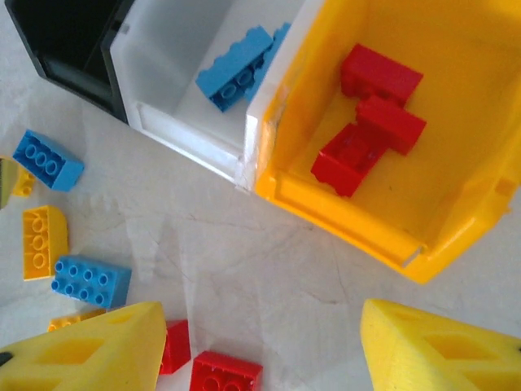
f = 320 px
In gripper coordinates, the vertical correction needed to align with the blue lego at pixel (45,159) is 1.0 inches down.
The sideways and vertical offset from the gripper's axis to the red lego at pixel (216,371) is 1.2 inches left and 5.4 inches down.
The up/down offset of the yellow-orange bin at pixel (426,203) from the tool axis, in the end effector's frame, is 1.0 inches down.
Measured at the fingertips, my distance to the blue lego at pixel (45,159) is 11.4 inches.
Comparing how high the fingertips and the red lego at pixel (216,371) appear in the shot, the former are higher.
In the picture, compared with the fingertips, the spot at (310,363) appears lower.
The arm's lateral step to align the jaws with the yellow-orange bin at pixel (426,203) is 4.4 inches right.
